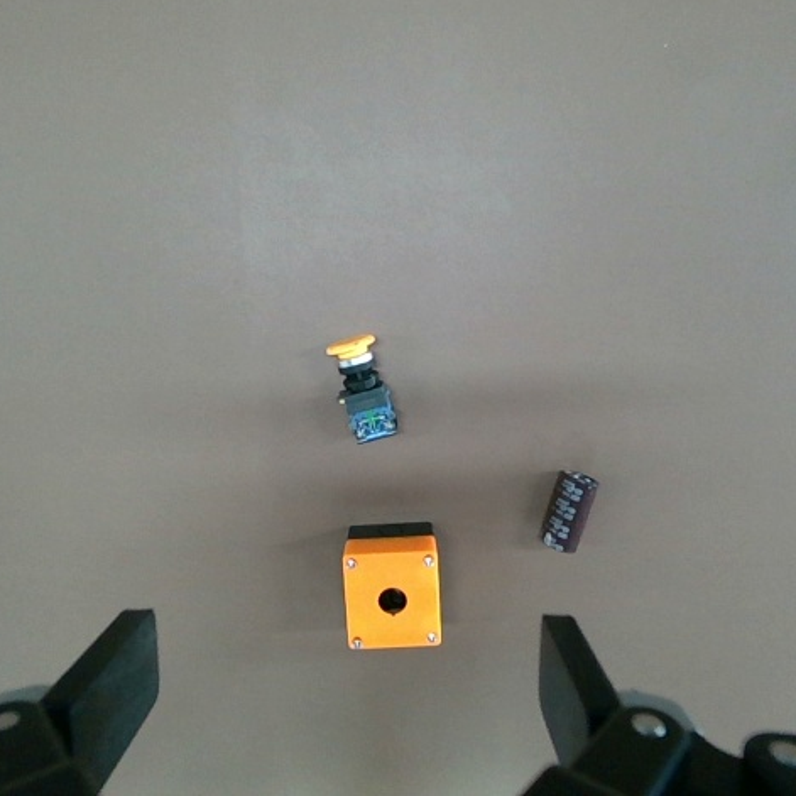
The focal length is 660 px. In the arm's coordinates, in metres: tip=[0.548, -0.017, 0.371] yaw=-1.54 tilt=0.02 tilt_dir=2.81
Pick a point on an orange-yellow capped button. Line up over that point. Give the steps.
Orange-yellow capped button: at (362, 392)
Spot straight below the gripper: (382, 409)
Offset right in the image ≈ -0.016 m
Offset up in the image ≈ 0.013 m
Image right, in the arm's axes = (cos(yaw), sin(yaw)) = (cos(-1.54), sin(-1.54)) = (0.031, -1.000)
Image up, in the arm's axes = (-sin(yaw), cos(yaw)) = (1.000, 0.031)
Move = offset right * image right + offset up * image up = -0.016 * (0.031, -1.000) + 0.013 * (1.000, 0.031) = (0.013, 0.016) m
Goal = tip + move = (0.548, -0.017) + (0.013, 0.016) = (0.561, -0.001) m
Distance to move = sqrt(0.013^2 + 0.016^2) = 0.021 m
Lined up before the move (within 0.02 m)? 0.021 >= 0.02, so no
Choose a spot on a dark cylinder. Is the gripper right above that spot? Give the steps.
Dark cylinder: at (572, 511)
Spot straight below the gripper: (382, 409)
Offset right in the image ≈ 0.149 m
Offset up in the image ≈ -0.086 m
Image right, in the arm's axes = (cos(yaw), sin(yaw)) = (cos(-1.54), sin(-1.54)) = (0.031, -1.000)
Image up, in the arm's axes = (-sin(yaw), cos(yaw)) = (1.000, 0.031)
Move = offset right * image right + offset up * image up = 0.149 * (0.031, -1.000) + (-0.086) * (1.000, 0.031) = (-0.081, -0.152) m
Goal = tip + move = (0.548, -0.017) + (-0.081, -0.152) = (0.467, -0.169) m
Distance to move = sqrt((-0.081)^2 + (-0.152)^2) = 0.172 m
Lined up (within 0.02 m)? 0.172 >= 0.02, so no
